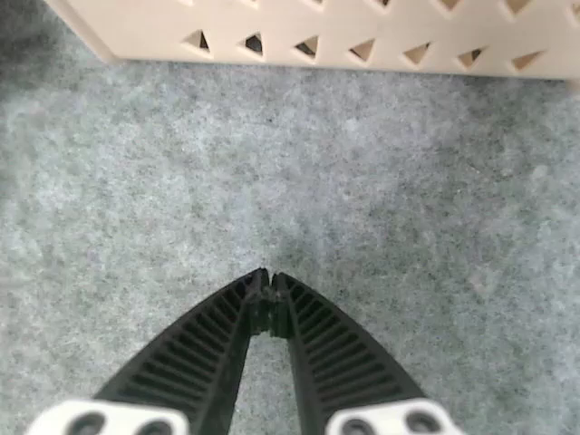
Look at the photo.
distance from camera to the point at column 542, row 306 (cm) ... 13.5
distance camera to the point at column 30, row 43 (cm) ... 14.7
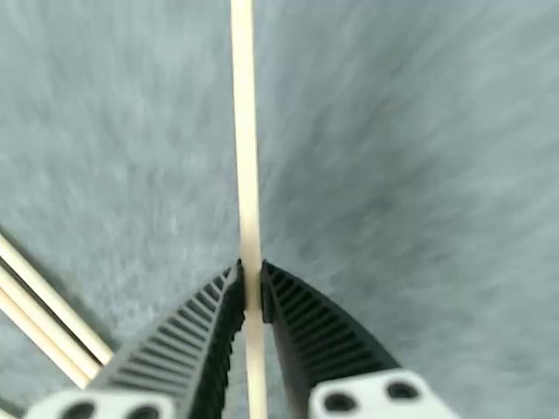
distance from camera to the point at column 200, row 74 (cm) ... 18.5
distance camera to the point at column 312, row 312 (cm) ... 10.3
